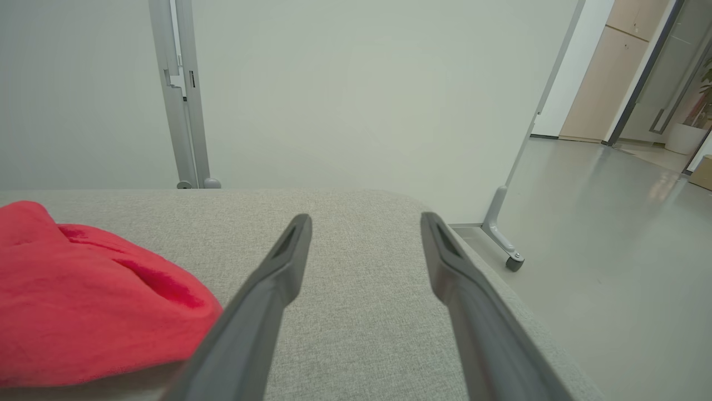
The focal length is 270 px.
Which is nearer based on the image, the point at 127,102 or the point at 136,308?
the point at 136,308

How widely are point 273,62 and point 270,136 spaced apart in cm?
16.6

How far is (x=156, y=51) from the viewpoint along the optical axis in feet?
1.71

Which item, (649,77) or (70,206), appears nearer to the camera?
(70,206)

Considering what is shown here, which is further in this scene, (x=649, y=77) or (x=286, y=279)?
(x=649, y=77)

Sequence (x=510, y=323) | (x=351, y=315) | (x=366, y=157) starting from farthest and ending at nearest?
(x=366, y=157)
(x=351, y=315)
(x=510, y=323)

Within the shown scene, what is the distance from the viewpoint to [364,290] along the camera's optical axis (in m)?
0.28

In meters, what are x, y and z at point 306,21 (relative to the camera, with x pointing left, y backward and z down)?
(0.100, -0.550, -0.363)

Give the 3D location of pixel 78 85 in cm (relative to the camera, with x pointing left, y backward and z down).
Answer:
(54.4, -50.9, -22.4)

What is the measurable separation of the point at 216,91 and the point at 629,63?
4472 millimetres

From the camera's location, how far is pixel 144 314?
0.580ft

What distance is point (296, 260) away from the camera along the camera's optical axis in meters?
0.09

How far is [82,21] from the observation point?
46.0 cm

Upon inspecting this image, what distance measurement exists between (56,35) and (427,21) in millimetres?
728

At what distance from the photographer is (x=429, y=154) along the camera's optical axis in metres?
0.80

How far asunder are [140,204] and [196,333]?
246 mm

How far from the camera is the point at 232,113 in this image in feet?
2.01

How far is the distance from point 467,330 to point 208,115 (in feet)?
2.23

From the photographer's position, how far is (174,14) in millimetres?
490

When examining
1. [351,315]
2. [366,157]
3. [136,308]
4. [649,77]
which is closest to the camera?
[136,308]

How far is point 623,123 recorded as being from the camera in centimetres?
333.1

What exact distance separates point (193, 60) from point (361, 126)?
15.38 inches

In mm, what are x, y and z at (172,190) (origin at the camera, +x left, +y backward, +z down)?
(272, -401, -13)
